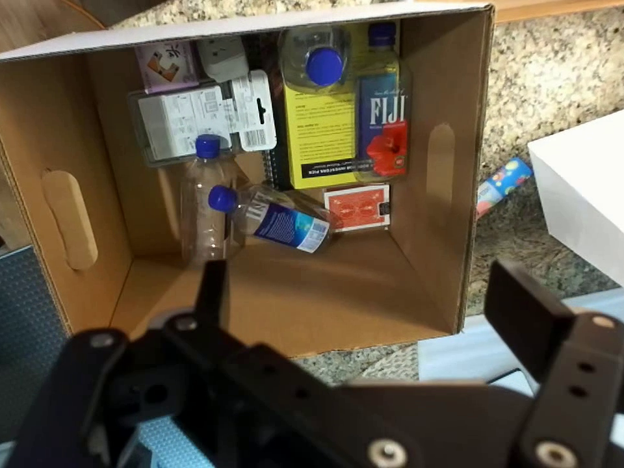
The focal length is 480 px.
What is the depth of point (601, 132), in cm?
59.9
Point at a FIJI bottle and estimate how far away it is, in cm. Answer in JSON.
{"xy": [382, 123], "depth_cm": 53.5}
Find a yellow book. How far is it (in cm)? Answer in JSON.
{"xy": [319, 130], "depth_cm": 60.1}
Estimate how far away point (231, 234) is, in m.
0.695
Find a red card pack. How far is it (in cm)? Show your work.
Location: (358, 208)
Edges: (328, 211), (389, 204)
Apparent span = √((389 − 328)² + (211 − 204)²) = 61 px
Actual span ≈ 8.7 cm
Distance = focal length × actual span / apparent span = 480 × 8.7 / 61 = 68.5 cm
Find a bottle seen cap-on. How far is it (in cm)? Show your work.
Location: (312, 61)
Edges: (315, 49), (333, 84)
Apparent span = √((333 − 315)² + (84 − 49)²) = 39 px
Actual span ≈ 3.1 cm
Distance = focal length × actual span / apparent span = 480 × 3.1 / 39 = 38.2 cm
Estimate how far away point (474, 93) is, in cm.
38.7
